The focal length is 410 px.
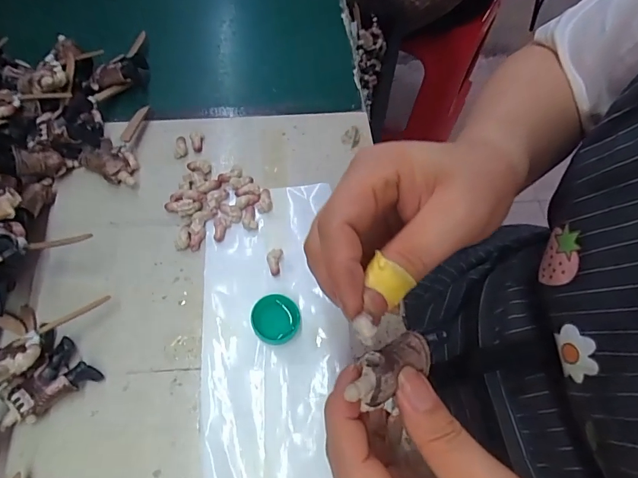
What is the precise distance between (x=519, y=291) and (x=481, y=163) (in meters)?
0.188

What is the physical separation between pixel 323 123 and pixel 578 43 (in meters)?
0.188

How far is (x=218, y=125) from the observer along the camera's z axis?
351 millimetres

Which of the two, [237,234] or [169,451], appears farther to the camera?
[237,234]

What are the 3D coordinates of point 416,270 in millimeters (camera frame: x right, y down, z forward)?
(42, 14, 187)

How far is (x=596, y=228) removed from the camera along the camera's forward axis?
26.7 cm

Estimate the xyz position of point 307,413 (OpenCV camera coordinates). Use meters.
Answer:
(-0.008, 0.110, 0.260)

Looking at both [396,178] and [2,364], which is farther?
[2,364]

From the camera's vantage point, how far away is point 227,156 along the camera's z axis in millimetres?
336

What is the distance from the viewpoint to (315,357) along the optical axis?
10.81 inches

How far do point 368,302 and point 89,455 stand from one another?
0.654ft

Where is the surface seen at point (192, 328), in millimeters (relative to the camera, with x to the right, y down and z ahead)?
(-88, 61, 276)

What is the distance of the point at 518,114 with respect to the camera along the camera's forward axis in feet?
0.921

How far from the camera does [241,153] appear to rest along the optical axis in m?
0.336

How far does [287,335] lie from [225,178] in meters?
0.135

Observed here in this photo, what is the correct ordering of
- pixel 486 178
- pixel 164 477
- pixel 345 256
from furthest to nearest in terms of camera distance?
pixel 164 477
pixel 486 178
pixel 345 256

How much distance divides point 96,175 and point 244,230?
0.132 meters

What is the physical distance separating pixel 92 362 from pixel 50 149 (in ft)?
0.564

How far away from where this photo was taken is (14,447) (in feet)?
0.767

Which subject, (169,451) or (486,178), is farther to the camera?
(169,451)

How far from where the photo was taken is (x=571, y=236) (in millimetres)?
282

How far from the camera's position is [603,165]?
0.877ft

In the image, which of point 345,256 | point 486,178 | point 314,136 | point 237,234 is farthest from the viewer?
point 314,136
